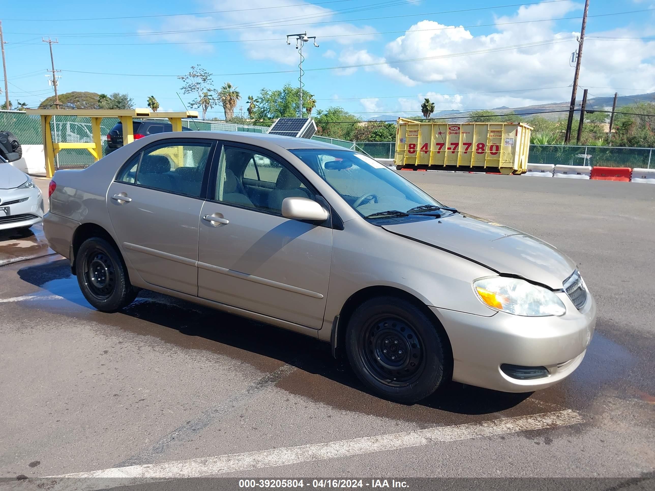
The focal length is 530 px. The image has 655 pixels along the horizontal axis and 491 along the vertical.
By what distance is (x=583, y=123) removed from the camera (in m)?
62.6

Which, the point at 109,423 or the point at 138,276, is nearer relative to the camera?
the point at 109,423

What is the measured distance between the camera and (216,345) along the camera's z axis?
440 cm

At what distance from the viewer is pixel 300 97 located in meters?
38.7

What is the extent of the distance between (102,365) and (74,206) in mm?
1806

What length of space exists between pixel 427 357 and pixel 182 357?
77.8 inches

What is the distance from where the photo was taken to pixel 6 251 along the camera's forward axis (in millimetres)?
7551

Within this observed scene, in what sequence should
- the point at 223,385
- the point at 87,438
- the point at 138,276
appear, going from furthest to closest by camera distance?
1. the point at 138,276
2. the point at 223,385
3. the point at 87,438

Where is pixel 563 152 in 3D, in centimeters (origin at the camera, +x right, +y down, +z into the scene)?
(1531, -603, 3406)

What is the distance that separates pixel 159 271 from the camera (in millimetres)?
4531

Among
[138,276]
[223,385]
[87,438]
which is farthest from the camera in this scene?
[138,276]

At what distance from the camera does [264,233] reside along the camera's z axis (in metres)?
3.87

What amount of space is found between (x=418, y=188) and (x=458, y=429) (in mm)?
2379

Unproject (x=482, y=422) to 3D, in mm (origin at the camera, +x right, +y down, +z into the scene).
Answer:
(972, 1108, 3285)

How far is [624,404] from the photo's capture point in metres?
3.55

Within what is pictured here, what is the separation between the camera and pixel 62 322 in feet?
15.9

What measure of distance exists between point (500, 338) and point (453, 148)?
2785 cm

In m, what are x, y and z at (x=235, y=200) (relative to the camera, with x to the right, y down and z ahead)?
(-0.72, -0.35, 4.15)

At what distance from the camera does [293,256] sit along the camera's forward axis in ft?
12.3

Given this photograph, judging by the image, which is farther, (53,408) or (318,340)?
(318,340)

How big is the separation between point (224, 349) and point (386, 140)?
55169 mm

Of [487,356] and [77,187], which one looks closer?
[487,356]

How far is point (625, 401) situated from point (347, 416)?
193cm
